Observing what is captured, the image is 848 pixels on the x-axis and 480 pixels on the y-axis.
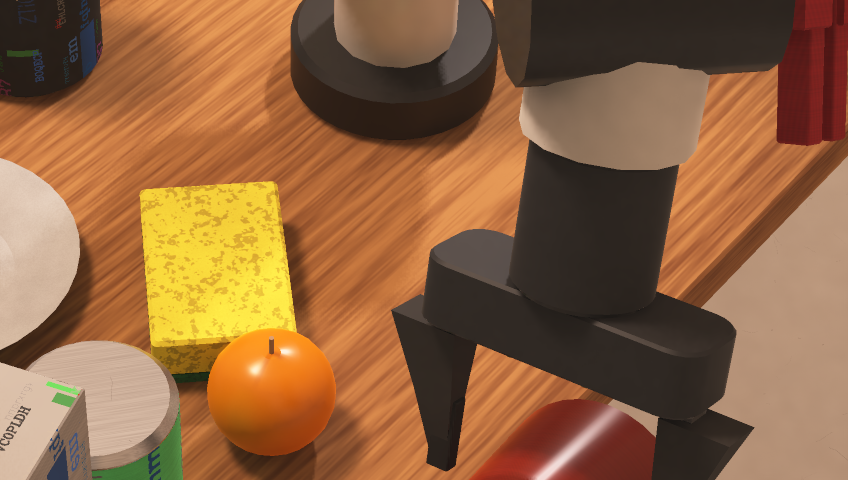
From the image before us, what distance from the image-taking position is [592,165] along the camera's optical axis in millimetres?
915

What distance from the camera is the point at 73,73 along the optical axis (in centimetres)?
136.6

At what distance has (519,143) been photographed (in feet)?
4.468

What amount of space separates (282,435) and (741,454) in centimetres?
112.2

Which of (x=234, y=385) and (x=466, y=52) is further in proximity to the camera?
(x=466, y=52)

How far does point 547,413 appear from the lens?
103.6 cm

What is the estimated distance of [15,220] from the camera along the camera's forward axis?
1.292 metres

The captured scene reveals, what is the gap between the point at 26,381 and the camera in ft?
3.261

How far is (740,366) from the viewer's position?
2303 mm

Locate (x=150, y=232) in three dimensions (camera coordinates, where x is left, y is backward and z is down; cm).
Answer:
(13.9, -126.0, -0.4)

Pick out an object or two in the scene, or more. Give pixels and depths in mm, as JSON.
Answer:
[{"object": "sponge", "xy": [212, 271], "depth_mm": 1243}]

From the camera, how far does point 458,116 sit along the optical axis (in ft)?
4.457

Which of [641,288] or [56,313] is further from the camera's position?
[56,313]

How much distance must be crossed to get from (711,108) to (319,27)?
224 mm

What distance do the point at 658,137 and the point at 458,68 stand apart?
45.2 centimetres

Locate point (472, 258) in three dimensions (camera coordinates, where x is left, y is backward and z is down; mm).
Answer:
(-19, -978, 7)

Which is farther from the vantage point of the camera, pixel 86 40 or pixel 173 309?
pixel 86 40

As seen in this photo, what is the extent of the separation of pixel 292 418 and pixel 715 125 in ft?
1.124
